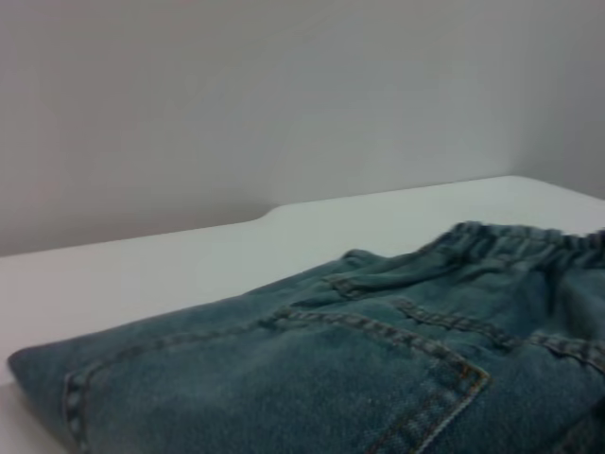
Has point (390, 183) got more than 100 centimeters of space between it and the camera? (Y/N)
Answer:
N
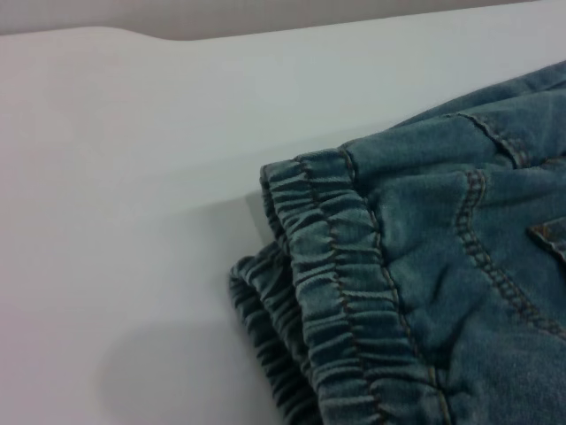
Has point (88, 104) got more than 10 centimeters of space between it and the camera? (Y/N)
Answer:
Y
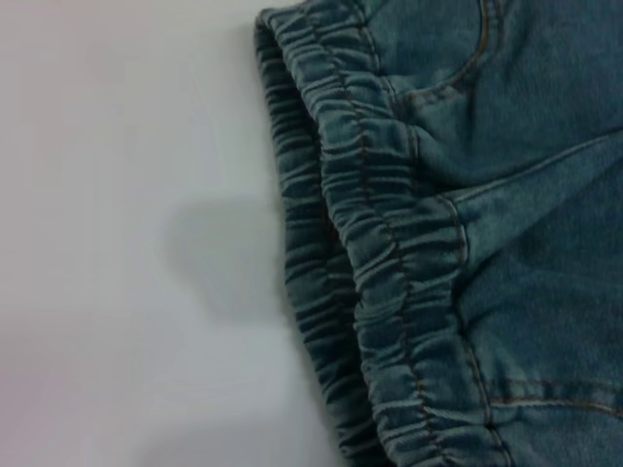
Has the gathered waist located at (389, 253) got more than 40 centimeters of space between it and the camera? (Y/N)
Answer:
N
